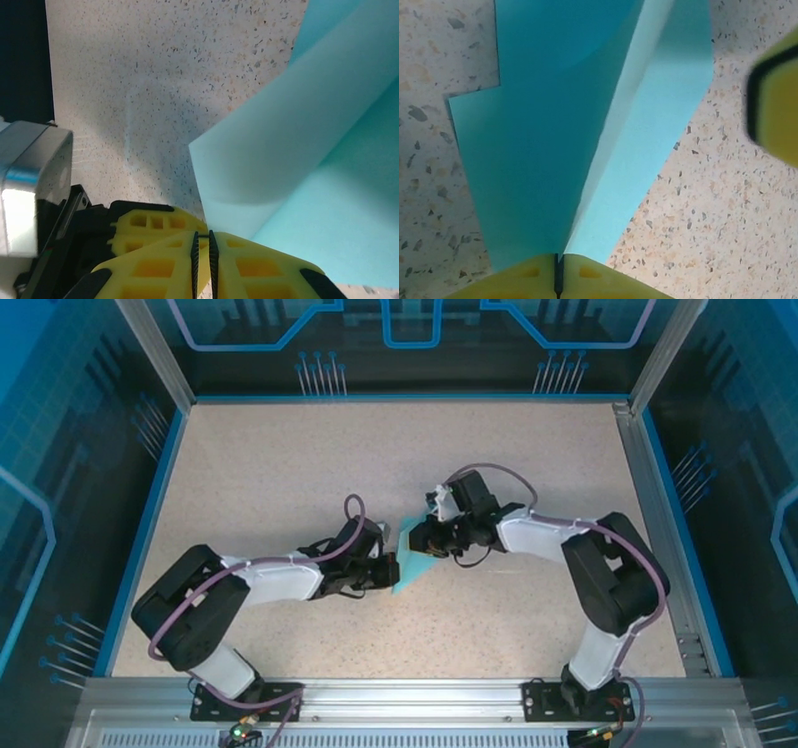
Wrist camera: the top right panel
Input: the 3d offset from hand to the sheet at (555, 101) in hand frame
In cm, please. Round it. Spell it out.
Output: Zero centimetres to the left, four centimetres up, four centimetres forward.
